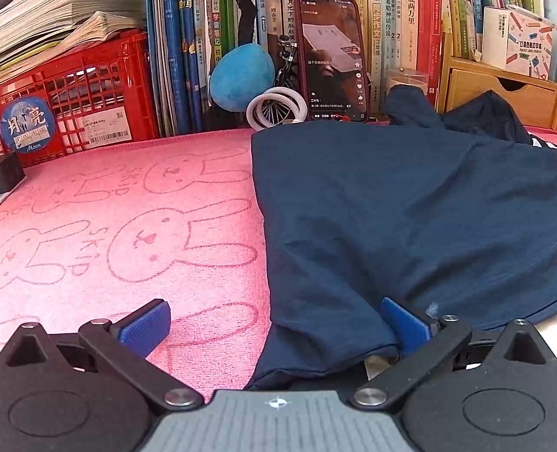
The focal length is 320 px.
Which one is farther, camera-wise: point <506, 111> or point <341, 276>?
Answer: point <506, 111>
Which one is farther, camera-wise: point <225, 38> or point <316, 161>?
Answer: point <225, 38>
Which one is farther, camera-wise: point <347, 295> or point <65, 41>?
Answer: point <65, 41>
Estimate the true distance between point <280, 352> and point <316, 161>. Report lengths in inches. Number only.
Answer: 5.4
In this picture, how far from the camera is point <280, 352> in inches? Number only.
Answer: 4.7
